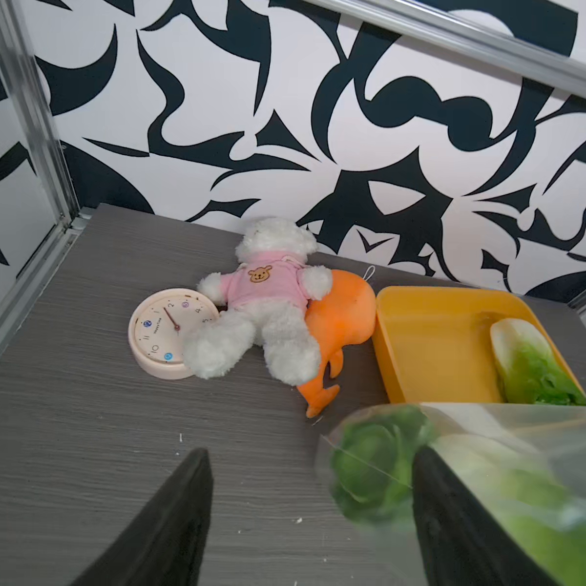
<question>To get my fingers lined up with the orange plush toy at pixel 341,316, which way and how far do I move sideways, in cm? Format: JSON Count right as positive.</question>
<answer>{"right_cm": 5}</answer>
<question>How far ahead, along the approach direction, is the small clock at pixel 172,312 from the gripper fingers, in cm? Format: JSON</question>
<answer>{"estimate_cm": 34}</answer>
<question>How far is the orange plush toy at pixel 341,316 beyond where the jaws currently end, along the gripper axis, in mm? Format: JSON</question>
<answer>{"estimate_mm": 355}</answer>
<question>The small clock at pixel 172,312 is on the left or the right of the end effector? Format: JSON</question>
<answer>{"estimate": "left"}</answer>
